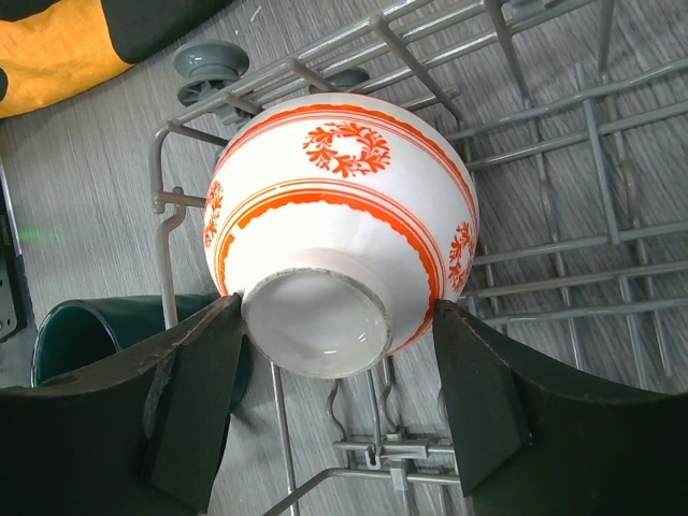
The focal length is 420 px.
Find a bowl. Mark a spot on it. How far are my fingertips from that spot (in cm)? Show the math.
Where the fingertips would meet: at (337, 308), depth ≈ 14.9 cm
Bowl: at (340, 223), depth ≈ 12.6 cm
Ahead = object depth − fingertip depth = 12.6 − 14.9 = -2.3 cm
Right of the fingertips ≈ 0.1 cm
Down from the fingertips ≈ -2.8 cm
Total distance = √(ahead² + right² + down²) = √((-2.3)² + 0.1² + (-2.8)²) = 3.6 cm
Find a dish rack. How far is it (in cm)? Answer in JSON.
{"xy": [306, 70], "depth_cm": 13.5}
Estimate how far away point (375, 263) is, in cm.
12.8
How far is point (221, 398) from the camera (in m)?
0.122
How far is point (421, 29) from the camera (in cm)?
12.5
